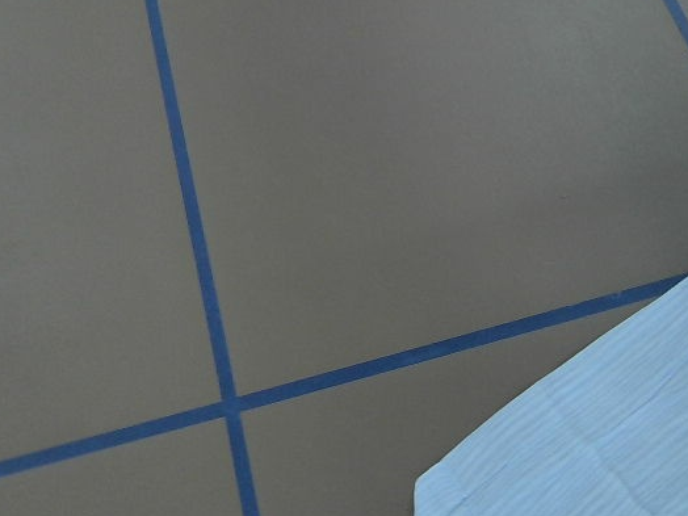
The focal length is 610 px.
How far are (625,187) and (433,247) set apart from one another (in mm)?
145

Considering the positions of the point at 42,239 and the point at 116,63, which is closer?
the point at 42,239

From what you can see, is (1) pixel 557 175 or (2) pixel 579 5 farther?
(2) pixel 579 5

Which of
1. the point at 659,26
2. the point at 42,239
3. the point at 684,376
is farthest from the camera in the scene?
the point at 659,26

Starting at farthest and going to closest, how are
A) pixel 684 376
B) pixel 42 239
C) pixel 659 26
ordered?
1. pixel 659 26
2. pixel 42 239
3. pixel 684 376

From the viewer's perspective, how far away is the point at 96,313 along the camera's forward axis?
0.419m

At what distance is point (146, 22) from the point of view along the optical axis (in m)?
0.494

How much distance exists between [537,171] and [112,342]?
1.053 feet

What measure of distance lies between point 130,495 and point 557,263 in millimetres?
318

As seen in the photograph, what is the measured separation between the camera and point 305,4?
495mm

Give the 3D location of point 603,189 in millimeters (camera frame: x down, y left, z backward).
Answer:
(-49, -185, -436)

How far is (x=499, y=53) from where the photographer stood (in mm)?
474

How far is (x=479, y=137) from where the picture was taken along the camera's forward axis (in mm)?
452

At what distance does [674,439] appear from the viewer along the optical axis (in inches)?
14.94

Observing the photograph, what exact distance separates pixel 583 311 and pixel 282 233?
212 mm

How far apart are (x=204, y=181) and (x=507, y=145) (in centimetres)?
22.4

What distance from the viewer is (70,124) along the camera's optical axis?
0.466 metres

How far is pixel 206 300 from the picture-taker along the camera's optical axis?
0.419 m

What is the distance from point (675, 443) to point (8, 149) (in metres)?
0.507

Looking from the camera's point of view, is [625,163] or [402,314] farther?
[625,163]

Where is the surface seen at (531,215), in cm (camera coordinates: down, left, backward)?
(-3.0, -13.2, -43.1)

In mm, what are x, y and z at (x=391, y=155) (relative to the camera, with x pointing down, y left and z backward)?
(-75, -35, -449)

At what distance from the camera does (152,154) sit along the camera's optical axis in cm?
45.6
